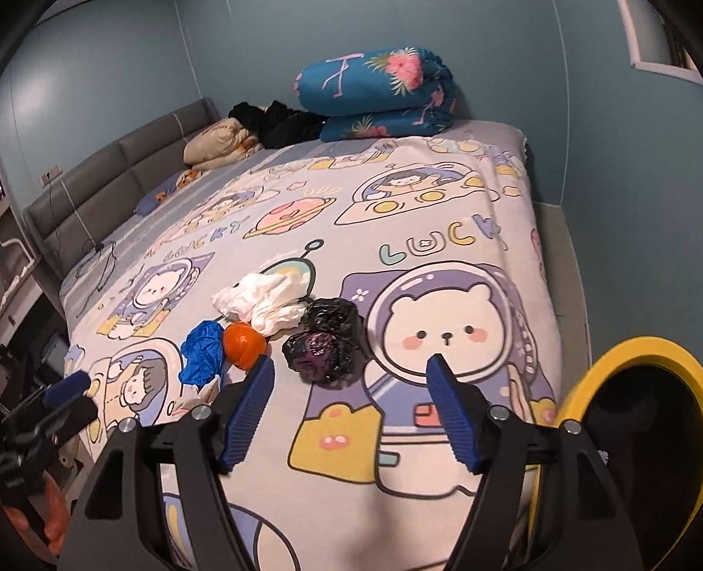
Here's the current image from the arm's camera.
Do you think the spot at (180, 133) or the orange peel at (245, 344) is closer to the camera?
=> the orange peel at (245, 344)
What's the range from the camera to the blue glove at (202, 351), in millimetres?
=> 283 mm
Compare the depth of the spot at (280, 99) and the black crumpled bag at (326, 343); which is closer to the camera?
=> the black crumpled bag at (326, 343)
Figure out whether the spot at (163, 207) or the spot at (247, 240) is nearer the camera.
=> the spot at (247, 240)
